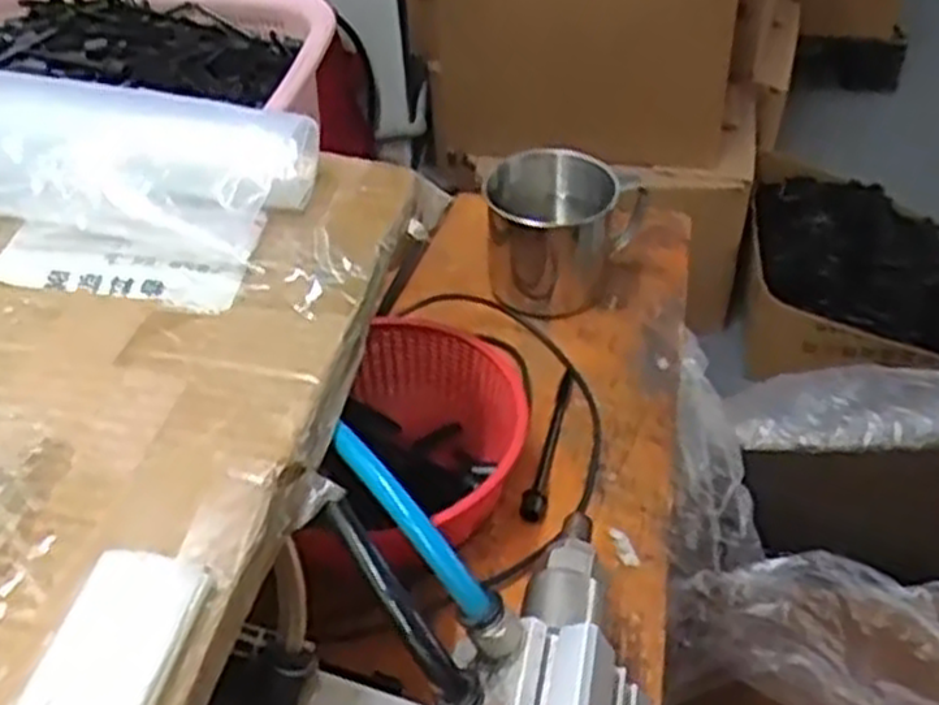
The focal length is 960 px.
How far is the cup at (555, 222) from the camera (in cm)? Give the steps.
Edge pixels: (558, 147), (558, 317)
Real span ≈ 9.5 cm
Apparent span = 317 - 147 = 170 px
Distance = focal length · real span / apparent span = 960 · 9.5 / 170 = 53.6 cm
